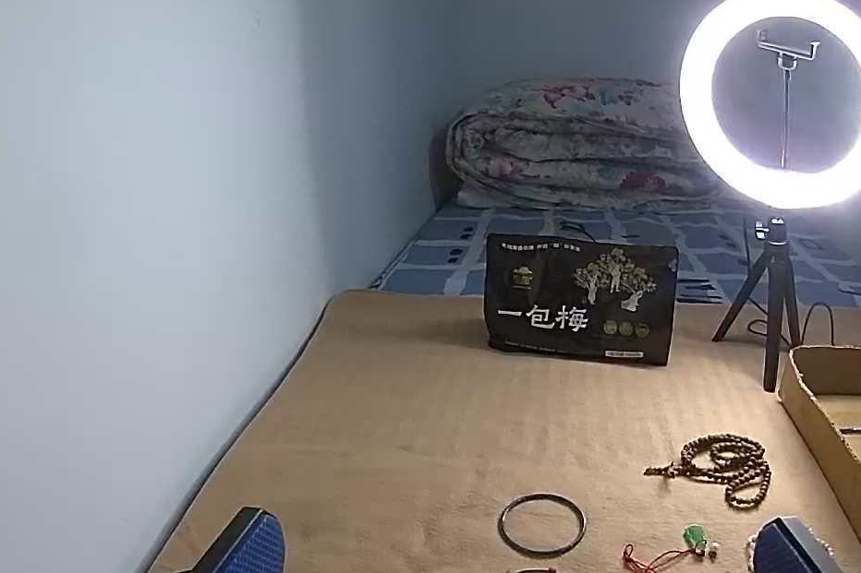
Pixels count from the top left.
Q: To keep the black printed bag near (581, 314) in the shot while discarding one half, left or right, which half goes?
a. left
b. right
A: a.
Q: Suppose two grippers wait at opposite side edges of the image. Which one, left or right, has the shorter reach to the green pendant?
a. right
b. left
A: a.
